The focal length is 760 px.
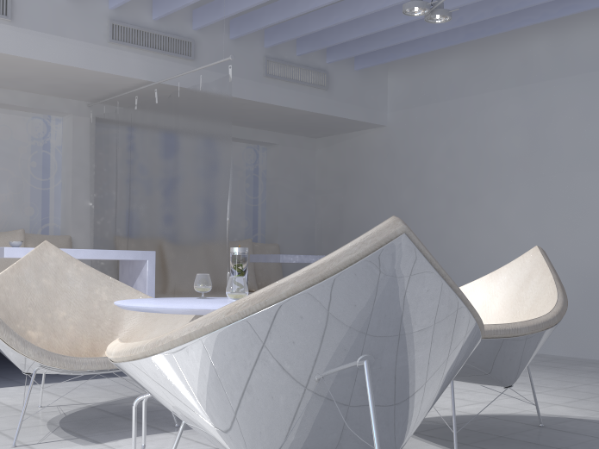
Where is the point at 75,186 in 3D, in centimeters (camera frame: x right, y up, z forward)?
(-185, 31, 629)

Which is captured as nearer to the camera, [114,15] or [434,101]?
[114,15]

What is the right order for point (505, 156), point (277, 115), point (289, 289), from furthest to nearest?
point (277, 115) > point (505, 156) > point (289, 289)

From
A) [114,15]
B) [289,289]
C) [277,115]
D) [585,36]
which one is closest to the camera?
[289,289]

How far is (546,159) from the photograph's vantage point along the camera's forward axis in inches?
238

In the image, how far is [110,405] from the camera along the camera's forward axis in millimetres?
3497

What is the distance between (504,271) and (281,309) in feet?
6.70

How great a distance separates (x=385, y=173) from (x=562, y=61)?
1950 millimetres

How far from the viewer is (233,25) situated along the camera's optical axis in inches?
240

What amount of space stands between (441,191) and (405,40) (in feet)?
4.58

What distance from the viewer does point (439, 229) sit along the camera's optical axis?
267 inches

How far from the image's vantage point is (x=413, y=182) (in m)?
7.05

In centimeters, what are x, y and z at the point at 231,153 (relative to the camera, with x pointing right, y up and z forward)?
(-43, 45, 486)

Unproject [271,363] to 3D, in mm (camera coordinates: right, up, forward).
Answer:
(-57, -278, 1517)

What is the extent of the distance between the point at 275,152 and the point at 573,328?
3.41 metres

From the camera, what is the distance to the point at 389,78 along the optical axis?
733 cm

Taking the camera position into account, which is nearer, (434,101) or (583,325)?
(583,325)

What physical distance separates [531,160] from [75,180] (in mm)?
3694

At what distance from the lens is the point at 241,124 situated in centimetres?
733

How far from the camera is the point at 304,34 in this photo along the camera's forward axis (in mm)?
5990

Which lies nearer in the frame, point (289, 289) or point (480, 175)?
point (289, 289)

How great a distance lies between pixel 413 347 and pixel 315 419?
0.84 ft

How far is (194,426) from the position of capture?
1672 mm
